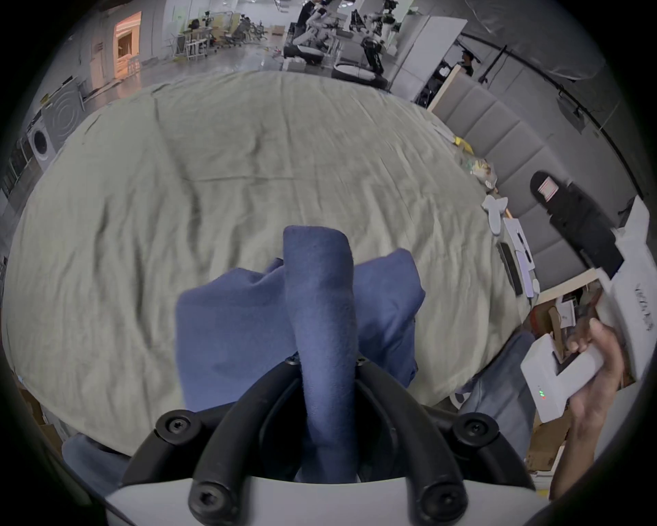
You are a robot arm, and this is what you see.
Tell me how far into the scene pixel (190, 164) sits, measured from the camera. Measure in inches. 9.4
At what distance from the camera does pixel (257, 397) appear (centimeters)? 6.0
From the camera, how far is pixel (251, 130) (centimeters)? 31.0
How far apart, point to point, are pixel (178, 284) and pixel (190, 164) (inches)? 8.0
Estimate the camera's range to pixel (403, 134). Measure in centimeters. 50.0
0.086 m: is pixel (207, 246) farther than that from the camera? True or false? True
